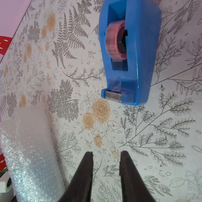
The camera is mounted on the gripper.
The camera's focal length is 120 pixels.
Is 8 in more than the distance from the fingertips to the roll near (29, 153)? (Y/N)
N.
